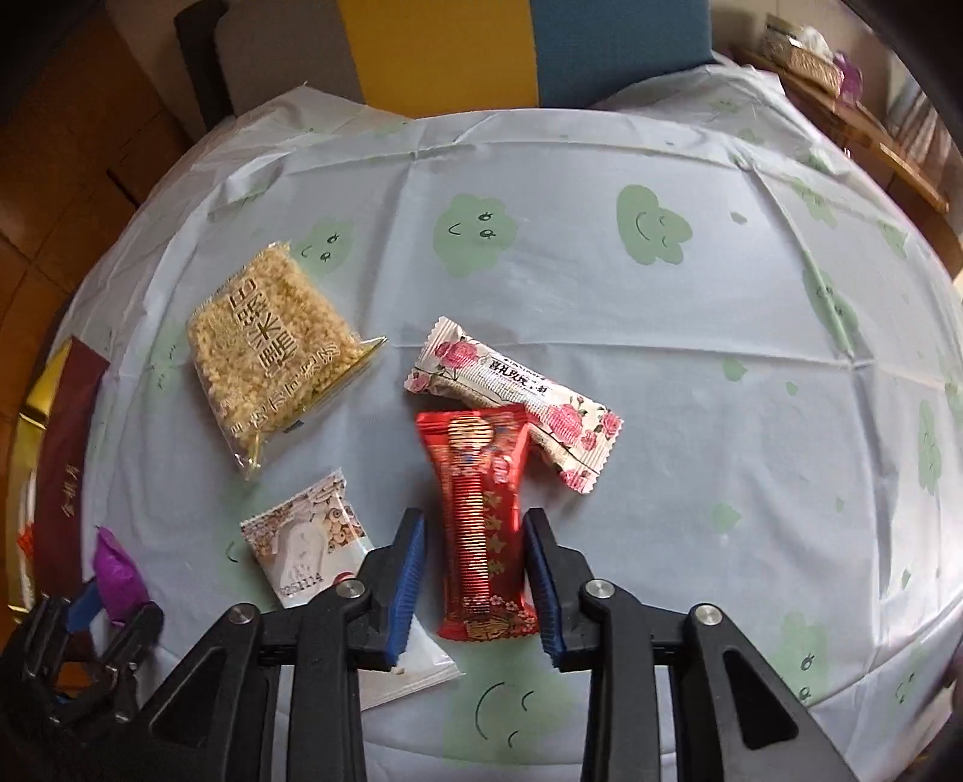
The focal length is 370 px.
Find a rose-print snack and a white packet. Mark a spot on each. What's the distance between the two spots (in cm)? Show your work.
Rose-print snack: pixel (573, 430), depth: about 12.6 cm
White packet: pixel (309, 544), depth: about 11.9 cm
Gap in the image plane: about 10.3 cm
Depth gap = 12.6 - 11.9 = 0.7 cm
Total distance = sqrt(gap in the image plane^2 + depth gap^2) = sqrt(10.3^2 + 0.7^2) = 10.3 cm
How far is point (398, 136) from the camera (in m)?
0.230
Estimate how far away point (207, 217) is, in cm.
24.0
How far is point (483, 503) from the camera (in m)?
0.109
